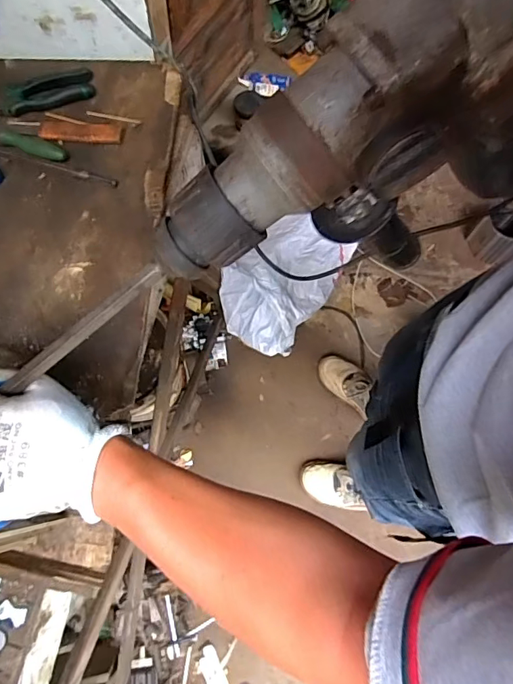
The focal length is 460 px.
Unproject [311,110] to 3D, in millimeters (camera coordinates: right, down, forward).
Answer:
(27, -118, 226)

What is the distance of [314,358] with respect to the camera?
1331 mm

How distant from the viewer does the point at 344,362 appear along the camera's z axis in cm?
128.2

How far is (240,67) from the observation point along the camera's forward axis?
4.227 ft

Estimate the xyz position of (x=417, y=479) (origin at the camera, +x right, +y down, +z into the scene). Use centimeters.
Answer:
(16.6, 14.0, 51.4)

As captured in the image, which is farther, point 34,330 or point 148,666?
point 148,666

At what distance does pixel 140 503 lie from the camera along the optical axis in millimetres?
322

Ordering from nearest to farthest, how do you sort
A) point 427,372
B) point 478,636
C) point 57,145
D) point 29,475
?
point 478,636 < point 29,475 < point 427,372 < point 57,145

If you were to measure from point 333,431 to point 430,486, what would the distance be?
793mm

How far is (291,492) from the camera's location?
48.89 inches

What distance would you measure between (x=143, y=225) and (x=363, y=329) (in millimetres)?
926

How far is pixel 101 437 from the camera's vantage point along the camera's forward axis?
0.337 m

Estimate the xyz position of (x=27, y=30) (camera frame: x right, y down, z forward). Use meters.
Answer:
(-0.325, -0.442, 0.598)

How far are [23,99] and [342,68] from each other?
539 millimetres

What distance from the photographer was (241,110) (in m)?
1.267

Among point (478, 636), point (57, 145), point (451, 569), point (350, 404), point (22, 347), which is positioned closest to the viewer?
point (478, 636)

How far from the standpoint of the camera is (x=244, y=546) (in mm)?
297

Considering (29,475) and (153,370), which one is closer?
(29,475)

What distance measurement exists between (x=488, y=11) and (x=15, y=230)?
53.7 centimetres

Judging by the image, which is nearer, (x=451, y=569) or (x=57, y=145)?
(x=451, y=569)

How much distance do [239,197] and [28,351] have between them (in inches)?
14.46

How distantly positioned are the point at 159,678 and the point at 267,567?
103.5 centimetres

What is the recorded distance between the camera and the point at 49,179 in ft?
1.854
